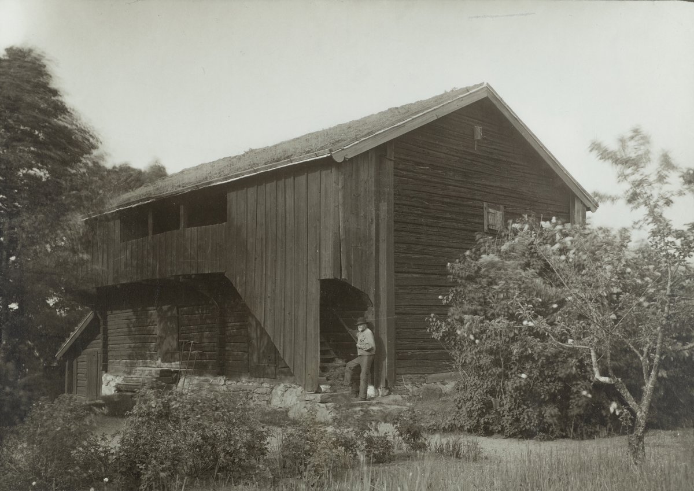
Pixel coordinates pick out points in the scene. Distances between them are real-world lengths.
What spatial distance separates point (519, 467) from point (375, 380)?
5835mm

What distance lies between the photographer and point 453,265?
13930 mm

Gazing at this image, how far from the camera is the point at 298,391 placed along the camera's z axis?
13547mm

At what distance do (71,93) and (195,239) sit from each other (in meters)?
5.89

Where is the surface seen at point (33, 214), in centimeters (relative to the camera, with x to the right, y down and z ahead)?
(-484, -48, 975)

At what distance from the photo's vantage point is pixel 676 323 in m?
8.95

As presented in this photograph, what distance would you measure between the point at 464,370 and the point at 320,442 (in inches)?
190

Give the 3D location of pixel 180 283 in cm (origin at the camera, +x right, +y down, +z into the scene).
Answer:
(-459, 105, 1744)

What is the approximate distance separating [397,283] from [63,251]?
661 cm

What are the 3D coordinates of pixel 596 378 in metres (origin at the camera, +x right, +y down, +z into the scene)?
(3.18, 1.70, 8.05)

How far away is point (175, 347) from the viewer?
18219mm

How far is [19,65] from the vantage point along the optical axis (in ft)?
29.3

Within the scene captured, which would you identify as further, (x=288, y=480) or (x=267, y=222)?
(x=267, y=222)

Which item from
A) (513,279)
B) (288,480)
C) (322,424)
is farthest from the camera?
(513,279)

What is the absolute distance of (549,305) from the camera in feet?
35.8

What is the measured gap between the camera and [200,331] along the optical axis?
17.3m

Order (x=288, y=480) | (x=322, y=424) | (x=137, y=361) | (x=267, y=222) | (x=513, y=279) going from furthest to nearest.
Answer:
1. (x=137, y=361)
2. (x=267, y=222)
3. (x=513, y=279)
4. (x=322, y=424)
5. (x=288, y=480)

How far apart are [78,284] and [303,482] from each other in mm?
7488

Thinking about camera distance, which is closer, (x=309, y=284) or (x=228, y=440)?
(x=228, y=440)

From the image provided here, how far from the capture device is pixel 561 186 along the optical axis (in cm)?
1731

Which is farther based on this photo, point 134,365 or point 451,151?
point 134,365

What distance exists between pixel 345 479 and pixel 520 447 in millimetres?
3301

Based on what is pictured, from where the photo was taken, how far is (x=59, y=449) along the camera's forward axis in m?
7.07
